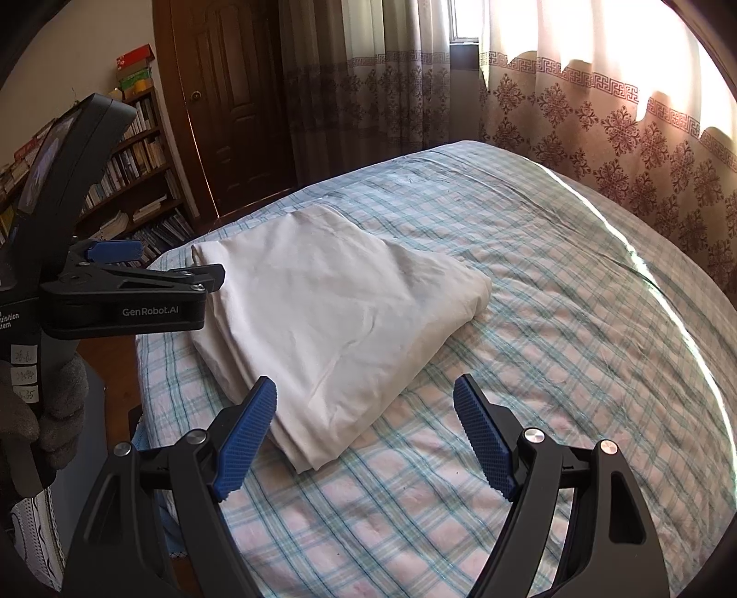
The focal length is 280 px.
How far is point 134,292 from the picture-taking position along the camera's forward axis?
0.093 m

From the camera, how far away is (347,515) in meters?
0.140

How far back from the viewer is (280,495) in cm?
14.9

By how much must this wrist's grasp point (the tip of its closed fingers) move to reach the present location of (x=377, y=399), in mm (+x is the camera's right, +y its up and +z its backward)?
(7, -26, -49)

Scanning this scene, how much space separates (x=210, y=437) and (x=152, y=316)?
0.222 ft

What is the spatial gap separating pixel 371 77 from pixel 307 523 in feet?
5.051

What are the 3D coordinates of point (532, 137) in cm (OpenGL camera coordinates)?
(51.0, 50.9, -64.4)

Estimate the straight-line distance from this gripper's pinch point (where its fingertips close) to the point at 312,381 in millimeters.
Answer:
70

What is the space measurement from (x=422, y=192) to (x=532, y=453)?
1.480 feet

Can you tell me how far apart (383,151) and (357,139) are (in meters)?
0.211

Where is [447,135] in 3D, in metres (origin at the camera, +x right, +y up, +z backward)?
(0.338, 0.694, -0.987)

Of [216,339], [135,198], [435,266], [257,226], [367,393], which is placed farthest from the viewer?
[135,198]

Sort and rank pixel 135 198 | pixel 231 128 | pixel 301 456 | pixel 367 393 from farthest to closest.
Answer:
pixel 231 128
pixel 135 198
pixel 367 393
pixel 301 456

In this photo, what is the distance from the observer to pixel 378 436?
18.7 centimetres

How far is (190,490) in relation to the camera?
0.049 m

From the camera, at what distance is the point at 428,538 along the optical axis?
0.128 m

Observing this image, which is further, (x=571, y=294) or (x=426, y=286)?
(x=571, y=294)

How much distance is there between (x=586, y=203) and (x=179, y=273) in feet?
2.023

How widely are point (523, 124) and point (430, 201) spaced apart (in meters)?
0.628

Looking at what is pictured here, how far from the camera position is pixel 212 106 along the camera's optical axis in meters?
1.318

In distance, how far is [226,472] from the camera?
0.205 feet

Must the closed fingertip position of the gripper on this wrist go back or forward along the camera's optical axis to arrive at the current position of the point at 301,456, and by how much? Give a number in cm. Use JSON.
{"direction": "forward", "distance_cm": 2.5}

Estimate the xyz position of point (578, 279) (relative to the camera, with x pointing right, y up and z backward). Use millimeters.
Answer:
(278, 32, -293)

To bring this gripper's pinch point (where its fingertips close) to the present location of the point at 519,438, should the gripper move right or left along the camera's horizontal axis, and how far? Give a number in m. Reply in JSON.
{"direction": "right", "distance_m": 0.045}

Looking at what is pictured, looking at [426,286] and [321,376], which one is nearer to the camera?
[321,376]

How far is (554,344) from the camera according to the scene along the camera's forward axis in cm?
23.4
